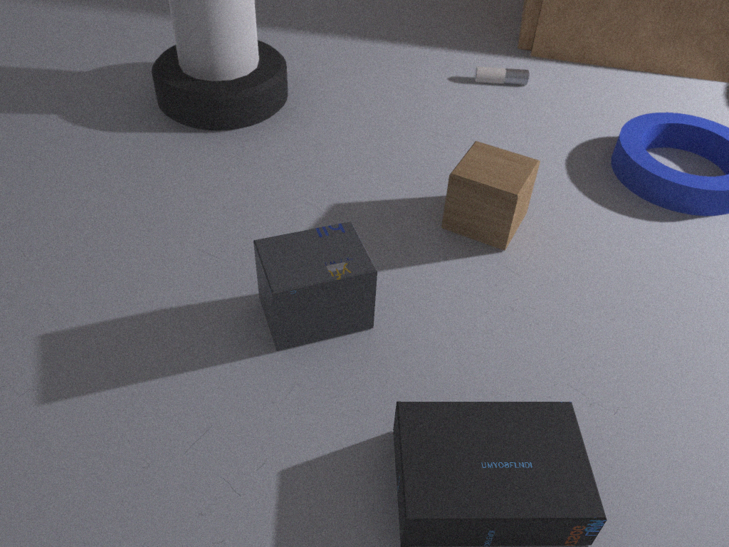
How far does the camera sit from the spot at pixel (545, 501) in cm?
Roughly 30.4 centimeters.
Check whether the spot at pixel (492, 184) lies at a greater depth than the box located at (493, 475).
Yes
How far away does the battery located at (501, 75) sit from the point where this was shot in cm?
Maybe 63.5 centimeters.
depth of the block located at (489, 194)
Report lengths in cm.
44.5 centimeters from the camera.
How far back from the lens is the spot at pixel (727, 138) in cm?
About 54.3 centimeters.
